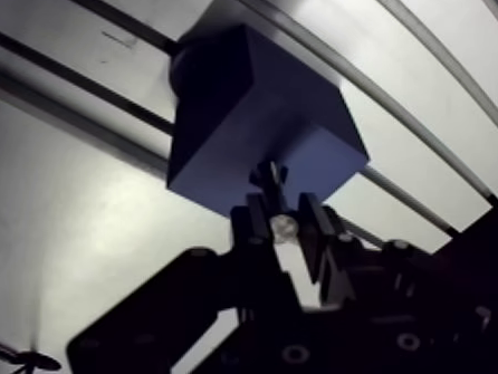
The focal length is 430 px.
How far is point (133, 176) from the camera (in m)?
0.292
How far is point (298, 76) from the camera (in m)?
0.219
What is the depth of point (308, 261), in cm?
15.5
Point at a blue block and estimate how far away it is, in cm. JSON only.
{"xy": [261, 111], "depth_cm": 18.6}
